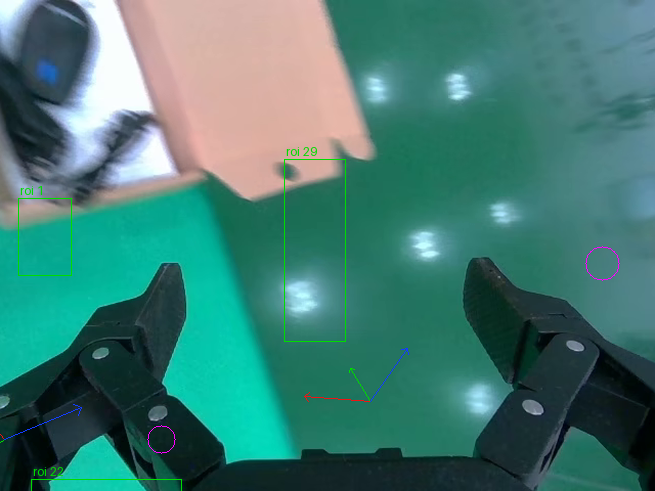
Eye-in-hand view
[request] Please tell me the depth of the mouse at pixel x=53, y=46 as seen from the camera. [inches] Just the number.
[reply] 16.0
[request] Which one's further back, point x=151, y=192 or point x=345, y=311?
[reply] point x=345, y=311
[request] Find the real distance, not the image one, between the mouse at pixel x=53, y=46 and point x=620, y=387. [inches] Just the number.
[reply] 19.6
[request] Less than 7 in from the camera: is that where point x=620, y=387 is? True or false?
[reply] True
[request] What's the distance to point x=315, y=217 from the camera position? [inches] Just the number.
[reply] 22.8
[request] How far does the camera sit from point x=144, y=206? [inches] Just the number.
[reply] 17.6
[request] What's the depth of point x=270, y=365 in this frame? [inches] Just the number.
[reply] 19.7
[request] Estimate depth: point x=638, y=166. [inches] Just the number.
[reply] 41.8
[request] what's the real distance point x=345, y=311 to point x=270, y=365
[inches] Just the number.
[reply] 5.1
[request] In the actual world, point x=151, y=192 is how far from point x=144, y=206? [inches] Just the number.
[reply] 0.6
